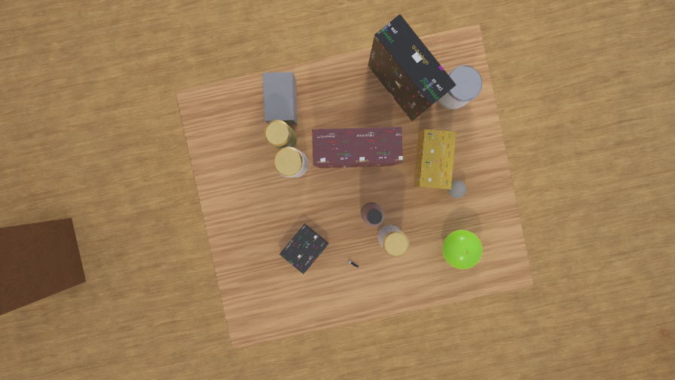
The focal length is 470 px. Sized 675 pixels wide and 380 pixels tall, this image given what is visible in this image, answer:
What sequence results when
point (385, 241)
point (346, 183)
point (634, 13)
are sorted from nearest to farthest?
point (385, 241) → point (346, 183) → point (634, 13)

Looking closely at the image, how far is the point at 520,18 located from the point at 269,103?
1.46 metres

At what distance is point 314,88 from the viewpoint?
3.440ft

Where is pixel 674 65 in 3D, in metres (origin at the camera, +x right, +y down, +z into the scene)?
(1.421, -0.522, 1.964)

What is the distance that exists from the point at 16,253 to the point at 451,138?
1.56m

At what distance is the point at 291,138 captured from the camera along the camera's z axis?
0.94 m

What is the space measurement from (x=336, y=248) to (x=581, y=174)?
4.603 ft

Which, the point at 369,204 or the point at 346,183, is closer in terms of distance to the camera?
the point at 369,204

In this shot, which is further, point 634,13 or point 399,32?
point 634,13

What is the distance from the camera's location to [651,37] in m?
1.96

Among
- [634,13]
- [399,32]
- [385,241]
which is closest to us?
[399,32]

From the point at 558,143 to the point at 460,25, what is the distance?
2.136ft

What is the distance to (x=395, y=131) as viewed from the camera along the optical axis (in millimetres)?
823

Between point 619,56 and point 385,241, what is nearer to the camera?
point 385,241

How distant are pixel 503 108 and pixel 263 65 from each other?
1.04m

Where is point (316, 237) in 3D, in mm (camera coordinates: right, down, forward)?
(-47, 104, 1027)

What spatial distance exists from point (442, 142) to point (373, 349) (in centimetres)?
130.3

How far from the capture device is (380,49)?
851 millimetres

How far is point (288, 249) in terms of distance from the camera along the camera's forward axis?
40.50 inches

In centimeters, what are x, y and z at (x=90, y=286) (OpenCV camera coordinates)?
(-107.1, 41.9, 201.7)

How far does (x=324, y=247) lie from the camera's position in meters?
1.03

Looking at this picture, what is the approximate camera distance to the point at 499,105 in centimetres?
197.7

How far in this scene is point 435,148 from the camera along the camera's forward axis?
0.97 meters
